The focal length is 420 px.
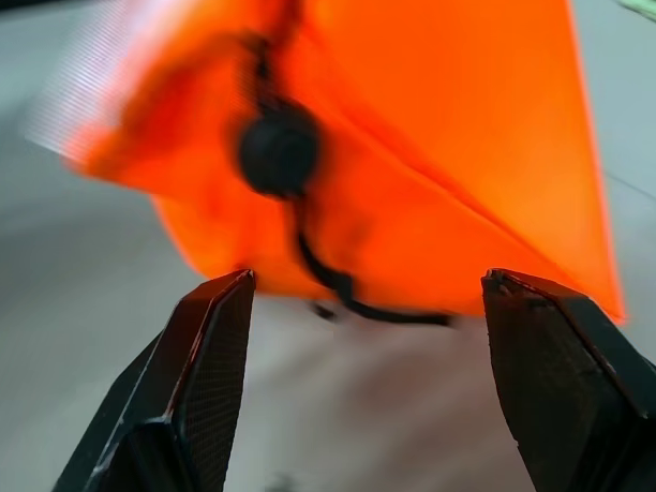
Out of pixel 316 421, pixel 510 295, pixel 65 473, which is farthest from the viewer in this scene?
pixel 316 421

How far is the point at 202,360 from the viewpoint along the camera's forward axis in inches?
2.60

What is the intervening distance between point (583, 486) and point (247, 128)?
0.316 feet

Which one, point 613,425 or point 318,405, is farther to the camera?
point 318,405

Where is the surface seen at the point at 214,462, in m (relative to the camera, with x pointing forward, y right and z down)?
(0.070, -0.019, 0.036)

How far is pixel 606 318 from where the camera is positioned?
0.069 m

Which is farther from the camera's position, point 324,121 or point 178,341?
point 324,121

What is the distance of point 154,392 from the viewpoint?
0.200 feet

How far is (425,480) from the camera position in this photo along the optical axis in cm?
11.8

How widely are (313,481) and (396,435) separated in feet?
0.093

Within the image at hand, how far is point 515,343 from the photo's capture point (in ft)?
0.274

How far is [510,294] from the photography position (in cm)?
8.8

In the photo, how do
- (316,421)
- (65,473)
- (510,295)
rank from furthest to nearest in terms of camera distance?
(316,421)
(510,295)
(65,473)

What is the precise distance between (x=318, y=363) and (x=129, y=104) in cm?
10.3

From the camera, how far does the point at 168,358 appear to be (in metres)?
0.066

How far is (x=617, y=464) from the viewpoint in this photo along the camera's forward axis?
0.059m

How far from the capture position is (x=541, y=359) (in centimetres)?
7.3

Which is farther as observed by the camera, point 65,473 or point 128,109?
point 128,109

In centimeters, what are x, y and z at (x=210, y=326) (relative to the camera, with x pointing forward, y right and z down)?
(7.2, -2.0, 1.4)

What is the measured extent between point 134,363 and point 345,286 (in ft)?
0.230

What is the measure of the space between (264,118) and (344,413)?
9.6 cm

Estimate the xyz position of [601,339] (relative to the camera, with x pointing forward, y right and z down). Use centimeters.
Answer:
(6.5, 4.3, 1.5)
